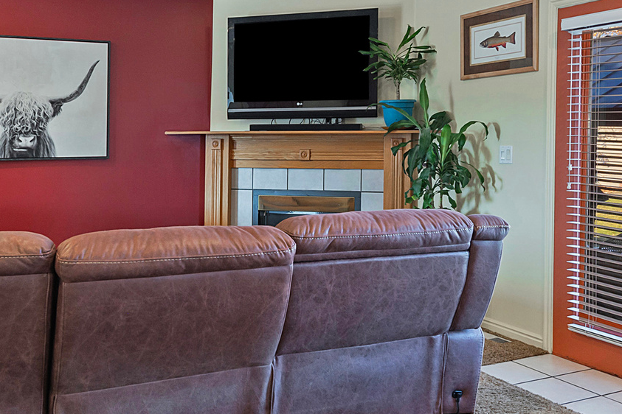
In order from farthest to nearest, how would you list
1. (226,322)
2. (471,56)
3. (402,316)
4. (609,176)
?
(471,56)
(609,176)
(402,316)
(226,322)

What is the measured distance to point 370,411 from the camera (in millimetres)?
2754

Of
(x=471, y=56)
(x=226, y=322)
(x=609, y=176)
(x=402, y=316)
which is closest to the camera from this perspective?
(x=226, y=322)

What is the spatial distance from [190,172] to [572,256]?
297 cm

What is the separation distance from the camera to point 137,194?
5.54 meters

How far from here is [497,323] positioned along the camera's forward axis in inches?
181

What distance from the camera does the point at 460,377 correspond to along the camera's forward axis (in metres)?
2.98

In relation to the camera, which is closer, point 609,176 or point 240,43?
point 609,176

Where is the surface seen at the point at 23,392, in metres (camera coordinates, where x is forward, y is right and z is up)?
(2.12, -0.83, -0.53)

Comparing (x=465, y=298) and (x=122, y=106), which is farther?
(x=122, y=106)

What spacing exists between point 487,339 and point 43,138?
3.33 metres

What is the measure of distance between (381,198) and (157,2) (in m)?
2.27

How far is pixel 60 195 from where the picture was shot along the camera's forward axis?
527 centimetres

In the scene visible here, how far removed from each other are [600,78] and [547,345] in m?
1.53

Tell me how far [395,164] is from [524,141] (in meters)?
1.12

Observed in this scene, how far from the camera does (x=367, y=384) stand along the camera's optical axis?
271 centimetres

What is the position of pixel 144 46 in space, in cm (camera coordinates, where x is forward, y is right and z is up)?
(545, -127, 124)

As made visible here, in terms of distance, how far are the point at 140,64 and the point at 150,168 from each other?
801 mm

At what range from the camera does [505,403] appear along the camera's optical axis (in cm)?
332

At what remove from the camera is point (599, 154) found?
3.81m

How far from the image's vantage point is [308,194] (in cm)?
542

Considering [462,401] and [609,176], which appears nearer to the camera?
[462,401]

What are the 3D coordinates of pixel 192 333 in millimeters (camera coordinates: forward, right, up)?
(2245, -362, -382)
